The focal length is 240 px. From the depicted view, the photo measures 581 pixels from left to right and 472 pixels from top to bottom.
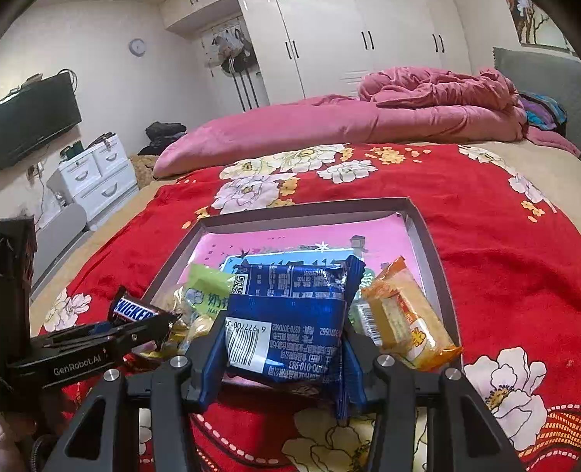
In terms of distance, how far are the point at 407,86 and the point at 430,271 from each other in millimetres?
858

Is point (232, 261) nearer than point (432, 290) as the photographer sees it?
No

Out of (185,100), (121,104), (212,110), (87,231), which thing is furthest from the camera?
(212,110)

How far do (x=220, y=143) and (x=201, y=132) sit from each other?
0.477 feet

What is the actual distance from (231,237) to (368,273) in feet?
0.65

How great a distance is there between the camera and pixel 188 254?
0.31 meters

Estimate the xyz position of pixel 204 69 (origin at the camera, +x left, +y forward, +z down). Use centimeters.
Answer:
(120.3, 263.4, -243.3)

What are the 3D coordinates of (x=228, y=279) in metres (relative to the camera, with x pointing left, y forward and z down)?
(0.049, 0.180, 0.034)

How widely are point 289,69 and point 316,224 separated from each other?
2528 mm

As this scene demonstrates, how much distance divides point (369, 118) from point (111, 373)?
0.69m

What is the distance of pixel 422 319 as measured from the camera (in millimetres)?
137

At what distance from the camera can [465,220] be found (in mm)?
238

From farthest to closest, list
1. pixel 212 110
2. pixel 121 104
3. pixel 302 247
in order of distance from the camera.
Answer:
pixel 212 110, pixel 121 104, pixel 302 247

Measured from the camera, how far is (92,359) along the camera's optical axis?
0.08m

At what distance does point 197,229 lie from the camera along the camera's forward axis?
0.34 metres

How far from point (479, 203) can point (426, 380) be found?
30.2cm

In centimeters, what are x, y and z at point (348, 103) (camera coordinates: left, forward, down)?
(-19.3, 68.5, -44.3)

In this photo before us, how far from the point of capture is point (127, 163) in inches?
53.02

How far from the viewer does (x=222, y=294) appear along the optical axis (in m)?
0.18

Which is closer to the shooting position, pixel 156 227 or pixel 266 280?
pixel 266 280

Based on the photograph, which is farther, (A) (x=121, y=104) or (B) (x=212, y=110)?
(B) (x=212, y=110)

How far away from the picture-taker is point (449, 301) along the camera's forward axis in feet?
0.49

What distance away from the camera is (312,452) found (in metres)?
0.11
